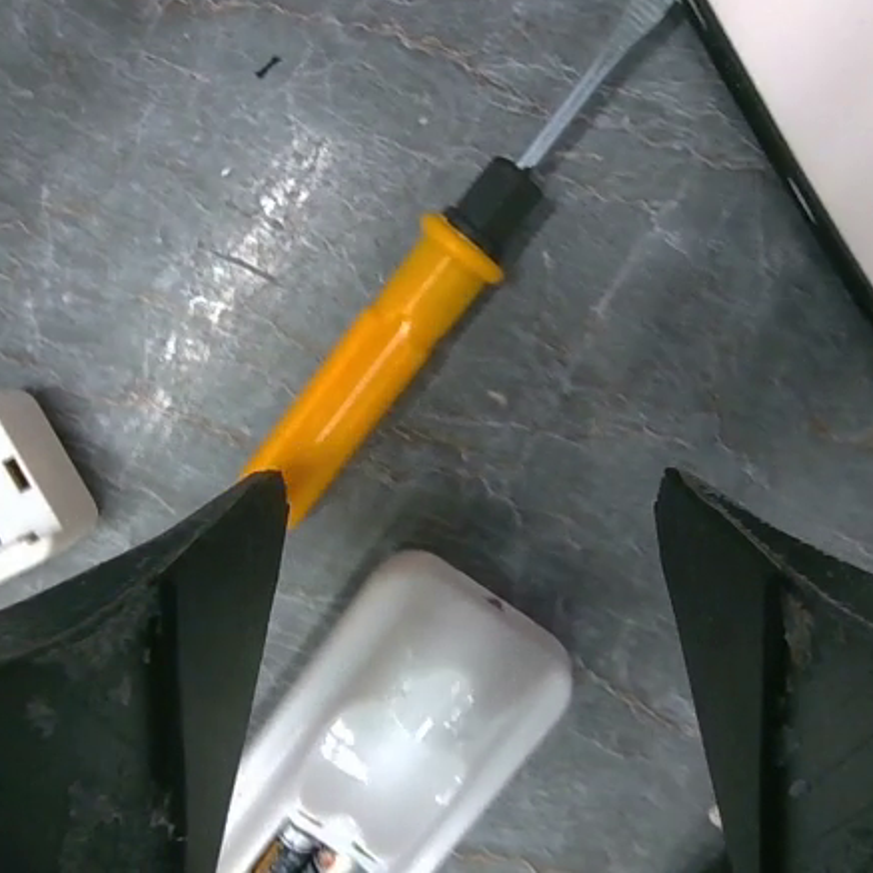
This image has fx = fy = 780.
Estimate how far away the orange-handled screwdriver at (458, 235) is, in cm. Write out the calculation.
True size ≈ 1.8 cm
Edges: (432, 213), (502, 272)
Apparent size = √((502 - 432)² + (272 - 213)²) = 92 px
Depth = focal length · true size / apparent size = 780 · 1.8 / 92 = 15.3 cm
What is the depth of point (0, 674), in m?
0.07
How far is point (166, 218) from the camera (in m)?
0.16
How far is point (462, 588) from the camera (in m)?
0.16
